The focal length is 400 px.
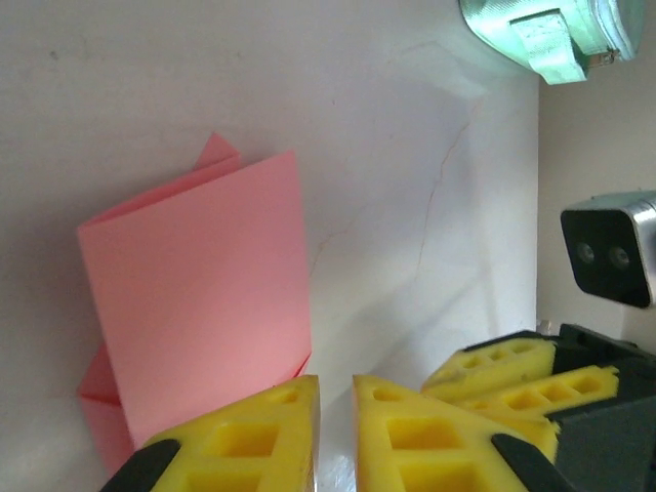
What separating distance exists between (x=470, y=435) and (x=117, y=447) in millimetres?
119

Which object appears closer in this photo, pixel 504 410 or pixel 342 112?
pixel 504 410

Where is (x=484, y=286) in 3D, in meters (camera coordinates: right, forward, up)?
(0.148, 0.383, -0.039)

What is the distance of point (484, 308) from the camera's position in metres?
0.388

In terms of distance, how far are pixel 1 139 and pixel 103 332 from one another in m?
0.060

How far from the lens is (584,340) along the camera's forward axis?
18.1cm

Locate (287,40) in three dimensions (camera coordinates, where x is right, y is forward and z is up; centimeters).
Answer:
(-1.8, 17.2, 8.8)

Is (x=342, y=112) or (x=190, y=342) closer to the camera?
(x=190, y=342)

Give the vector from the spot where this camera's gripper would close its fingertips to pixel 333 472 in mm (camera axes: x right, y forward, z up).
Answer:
(1, 130, -92)

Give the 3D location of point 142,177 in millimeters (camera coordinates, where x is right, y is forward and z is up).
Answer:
(-60, 130, 22)

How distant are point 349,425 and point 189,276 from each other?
0.141 m

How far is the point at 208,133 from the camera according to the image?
0.483 ft

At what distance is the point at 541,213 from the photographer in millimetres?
532

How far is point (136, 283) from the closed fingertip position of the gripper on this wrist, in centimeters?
7.8

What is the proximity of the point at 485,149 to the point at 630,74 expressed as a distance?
0.893ft

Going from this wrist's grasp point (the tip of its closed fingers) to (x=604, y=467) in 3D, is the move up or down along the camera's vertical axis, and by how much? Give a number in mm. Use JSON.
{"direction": "down", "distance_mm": 35}

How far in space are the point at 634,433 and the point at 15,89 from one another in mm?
204

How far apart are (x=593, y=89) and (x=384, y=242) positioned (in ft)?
1.419

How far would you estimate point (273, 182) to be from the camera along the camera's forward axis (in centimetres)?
17.2

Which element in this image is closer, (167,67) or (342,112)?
(167,67)

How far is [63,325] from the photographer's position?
0.381 feet

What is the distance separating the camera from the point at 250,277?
0.167 meters

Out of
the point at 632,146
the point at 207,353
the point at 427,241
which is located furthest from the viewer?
the point at 632,146

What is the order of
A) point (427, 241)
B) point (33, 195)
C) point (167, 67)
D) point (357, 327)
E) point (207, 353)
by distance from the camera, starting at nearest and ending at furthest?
point (33, 195) → point (167, 67) → point (207, 353) → point (357, 327) → point (427, 241)

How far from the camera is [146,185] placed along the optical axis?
0.431 feet

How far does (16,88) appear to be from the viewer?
0.104 metres

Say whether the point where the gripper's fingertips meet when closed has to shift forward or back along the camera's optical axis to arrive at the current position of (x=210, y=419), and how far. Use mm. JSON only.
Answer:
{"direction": "back", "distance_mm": 23}
